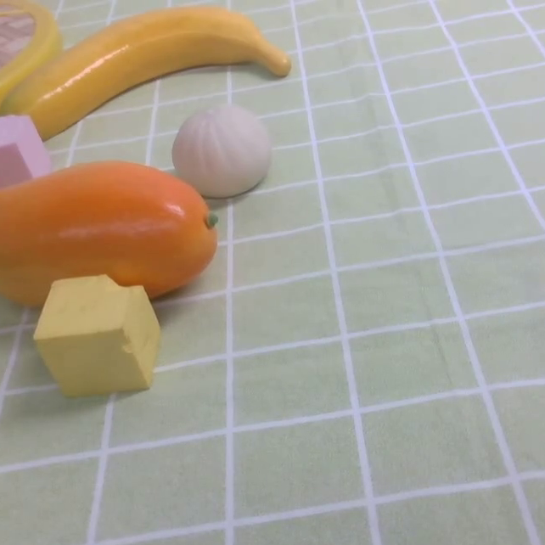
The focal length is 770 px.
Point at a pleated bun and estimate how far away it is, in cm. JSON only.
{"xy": [221, 151], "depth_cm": 39.0}
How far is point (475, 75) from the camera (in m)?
0.461
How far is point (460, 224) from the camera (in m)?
0.367
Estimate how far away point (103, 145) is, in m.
0.478
